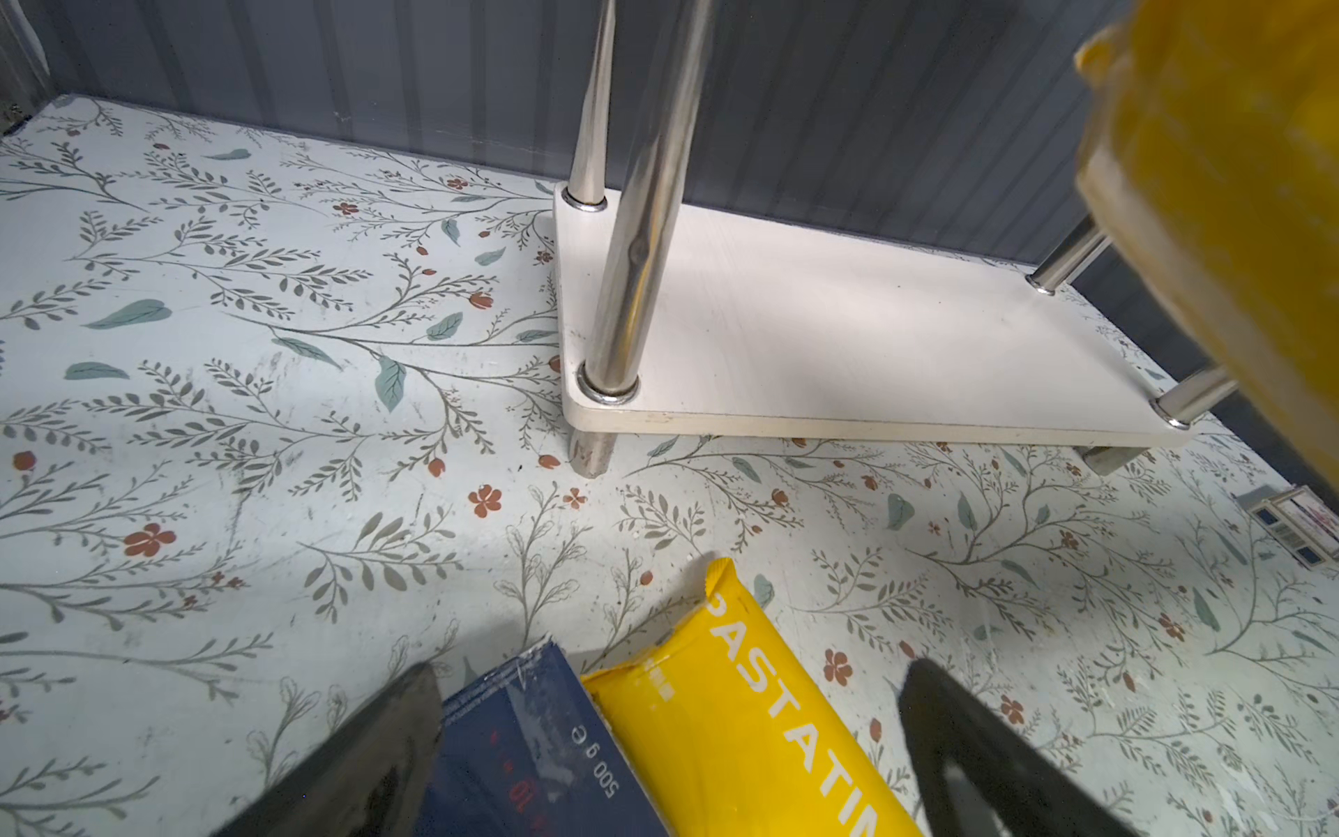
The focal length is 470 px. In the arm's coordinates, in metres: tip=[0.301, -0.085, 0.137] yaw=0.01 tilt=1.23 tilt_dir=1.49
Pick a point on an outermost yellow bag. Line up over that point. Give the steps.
Outermost yellow bag: at (746, 757)
Going straight down, the gripper lands at: (598, 772)
Error right in the picture ≈ 0.059 m
Error up in the picture ≈ 0.007 m
Picture right, in the arm's axes = (cos(yaw), sin(yaw)) = (cos(0.01), sin(0.01)) = (1.000, 0.010)
Picture up, in the arm's axes = (-sin(yaw), cos(yaw)) = (-0.010, 1.000)
Move = error right × picture right + error up × picture up = 0.059 × (1.000, 0.010) + 0.007 × (-0.010, 1.000) = (0.059, 0.008) m
Target = tip + move = (0.301, -0.085) + (0.059, 0.008) = (0.360, -0.077) m
Length of the move = √(0.059² + 0.008²) = 0.060 m
Lined up already (within 0.02 m)? 0.060 ≥ 0.02, so no
